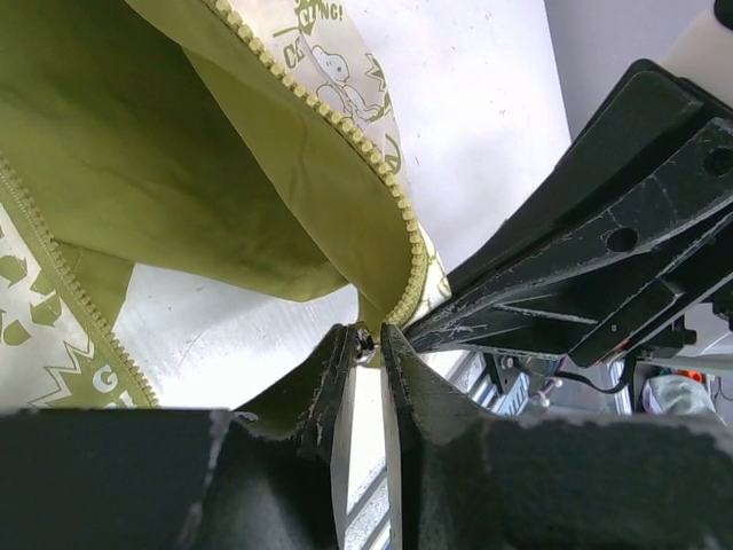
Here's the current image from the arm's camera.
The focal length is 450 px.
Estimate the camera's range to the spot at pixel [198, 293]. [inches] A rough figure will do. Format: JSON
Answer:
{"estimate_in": 8}
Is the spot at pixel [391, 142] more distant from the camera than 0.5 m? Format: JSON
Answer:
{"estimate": false}
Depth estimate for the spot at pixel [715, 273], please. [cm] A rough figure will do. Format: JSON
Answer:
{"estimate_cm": 16}
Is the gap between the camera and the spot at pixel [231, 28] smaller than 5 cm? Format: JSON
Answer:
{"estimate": false}
